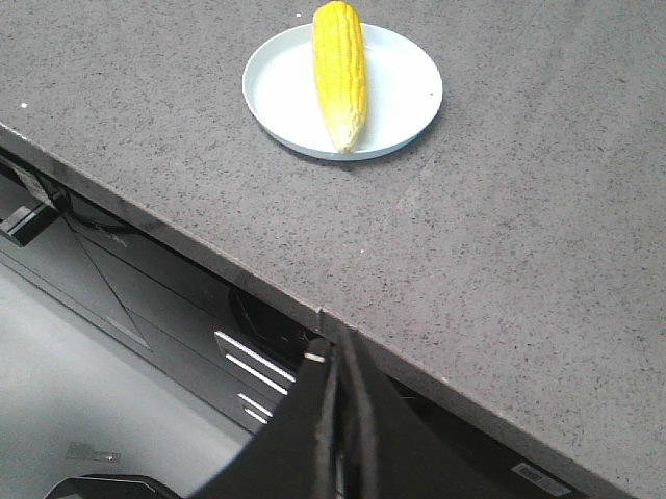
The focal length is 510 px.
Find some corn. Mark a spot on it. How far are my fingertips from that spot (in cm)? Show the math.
Where the fingertips would meet: pixel (342, 377), depth: about 11.7 cm
Corn: pixel (336, 25), depth: about 47.4 cm
Forward = object depth - fingertip depth = 47.4 - 11.7 = 35.7 cm
Right of the fingertips: about 0.3 cm
Down from the fingertips: about -22.7 cm
Total distance = sqrt(forward^2 + right^2 + down^2) = sqrt(35.7^2 + 0.3^2 + (-22.7)^2) = 42.3 cm
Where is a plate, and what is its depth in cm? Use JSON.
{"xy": [406, 90], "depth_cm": 50.0}
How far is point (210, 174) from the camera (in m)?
0.435
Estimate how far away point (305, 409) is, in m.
0.083
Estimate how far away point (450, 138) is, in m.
0.470
